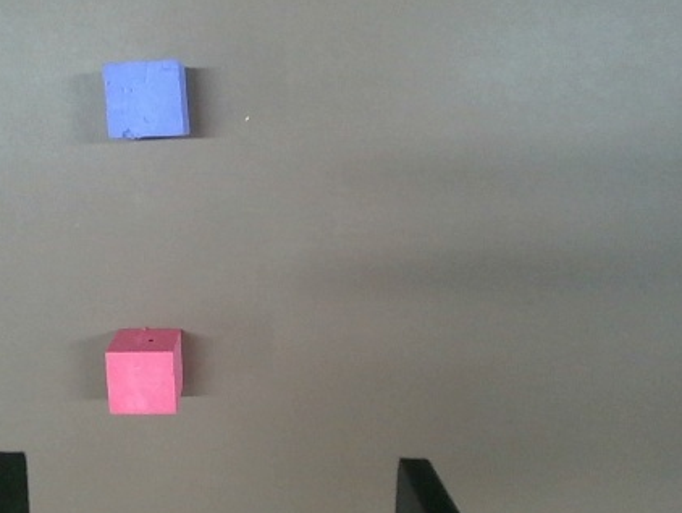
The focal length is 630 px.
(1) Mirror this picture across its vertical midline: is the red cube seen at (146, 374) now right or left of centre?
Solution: right
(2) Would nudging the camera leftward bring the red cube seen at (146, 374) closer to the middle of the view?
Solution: yes
